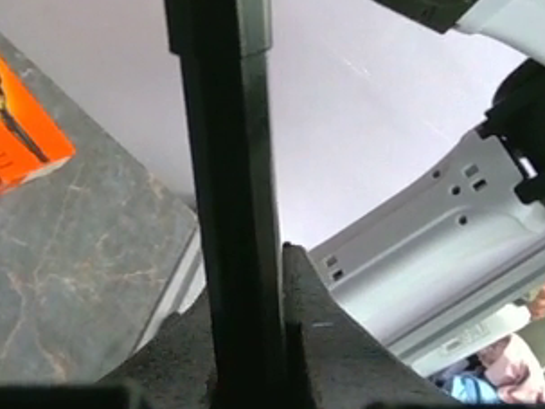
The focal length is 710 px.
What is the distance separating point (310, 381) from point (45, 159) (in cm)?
57.0

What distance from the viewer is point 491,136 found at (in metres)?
0.410

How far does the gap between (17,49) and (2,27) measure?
4.8 cm

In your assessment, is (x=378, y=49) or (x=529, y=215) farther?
(x=378, y=49)

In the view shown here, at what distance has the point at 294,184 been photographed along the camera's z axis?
0.803 m

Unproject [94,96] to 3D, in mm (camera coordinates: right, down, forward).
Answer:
(-196, -119, 772)

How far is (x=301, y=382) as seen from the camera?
8.1cm

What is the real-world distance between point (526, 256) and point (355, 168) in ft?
0.694

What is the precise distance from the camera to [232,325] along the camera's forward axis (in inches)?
3.37

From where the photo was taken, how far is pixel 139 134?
0.788m

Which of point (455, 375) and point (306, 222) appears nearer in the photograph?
point (306, 222)

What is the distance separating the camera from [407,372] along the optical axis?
86mm

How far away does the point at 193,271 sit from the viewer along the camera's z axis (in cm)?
71.2

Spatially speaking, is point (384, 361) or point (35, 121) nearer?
point (384, 361)

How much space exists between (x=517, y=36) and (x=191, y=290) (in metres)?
0.479

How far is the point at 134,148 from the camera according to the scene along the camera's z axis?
0.798m

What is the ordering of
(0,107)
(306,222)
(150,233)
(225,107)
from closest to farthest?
1. (225,107)
2. (0,107)
3. (150,233)
4. (306,222)

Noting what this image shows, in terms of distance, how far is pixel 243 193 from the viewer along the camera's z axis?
78mm

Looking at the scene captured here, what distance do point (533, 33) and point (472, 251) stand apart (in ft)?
0.593

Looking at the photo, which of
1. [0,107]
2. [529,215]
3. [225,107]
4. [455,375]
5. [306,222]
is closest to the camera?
[225,107]

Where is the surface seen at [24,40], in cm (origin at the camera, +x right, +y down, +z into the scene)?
(-26.7, -17.6, 75.1)

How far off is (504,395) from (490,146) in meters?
0.570

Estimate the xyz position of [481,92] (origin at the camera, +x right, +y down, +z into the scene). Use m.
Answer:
(0.215, -0.115, 0.719)
